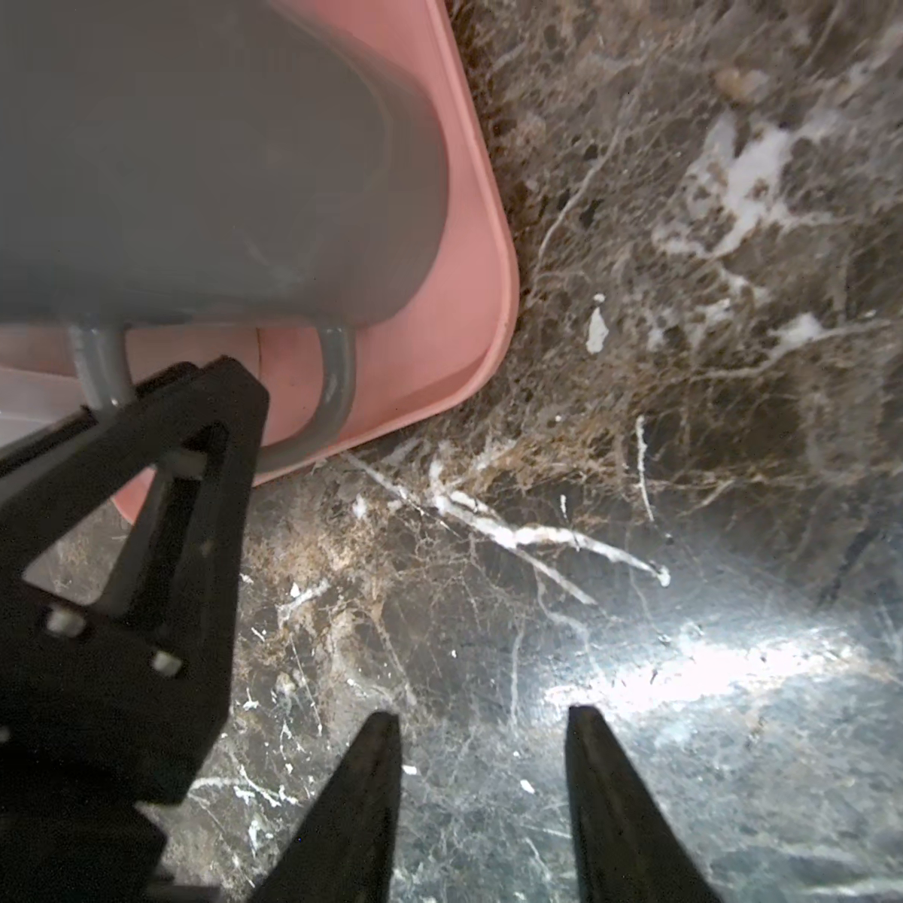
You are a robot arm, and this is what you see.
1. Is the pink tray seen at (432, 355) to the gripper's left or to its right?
left
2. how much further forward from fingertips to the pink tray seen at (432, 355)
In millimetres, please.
101
